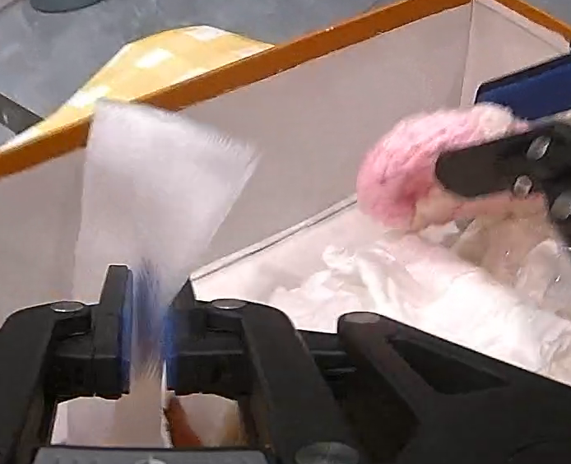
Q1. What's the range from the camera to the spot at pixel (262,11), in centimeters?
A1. Roughly 132.9 cm.

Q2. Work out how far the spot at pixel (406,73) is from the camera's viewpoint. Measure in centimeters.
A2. Roughly 29.4 cm.

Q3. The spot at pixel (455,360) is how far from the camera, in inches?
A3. Roughly 3.6 in.

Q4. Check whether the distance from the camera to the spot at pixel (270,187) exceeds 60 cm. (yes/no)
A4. No.

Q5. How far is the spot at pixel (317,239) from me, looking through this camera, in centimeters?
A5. Roughly 29.6 cm.

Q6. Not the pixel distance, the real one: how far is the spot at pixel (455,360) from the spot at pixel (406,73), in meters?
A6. Roughly 0.227 m.

